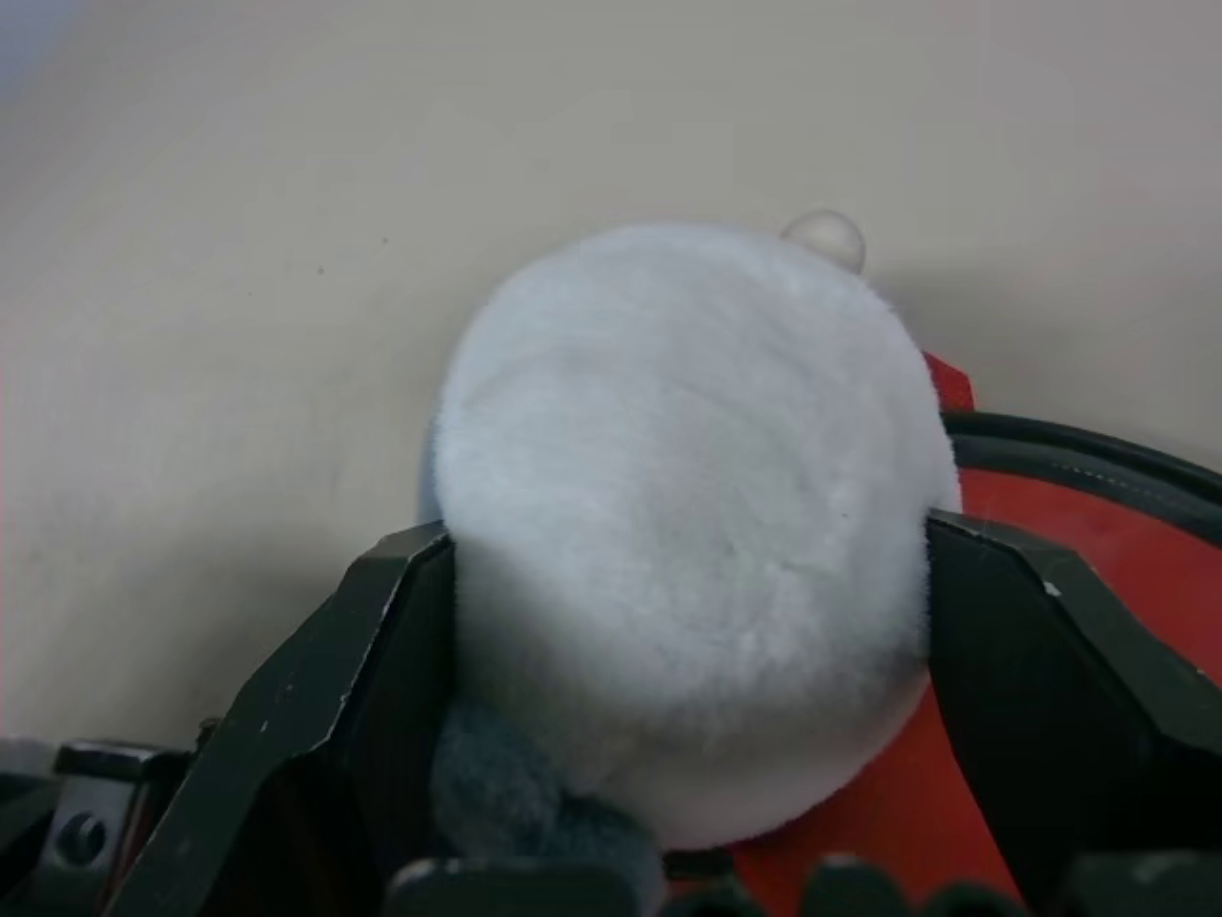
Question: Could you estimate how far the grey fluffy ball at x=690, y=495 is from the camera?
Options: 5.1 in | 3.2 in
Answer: 3.2 in

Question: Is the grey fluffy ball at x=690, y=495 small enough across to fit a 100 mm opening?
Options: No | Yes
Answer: Yes

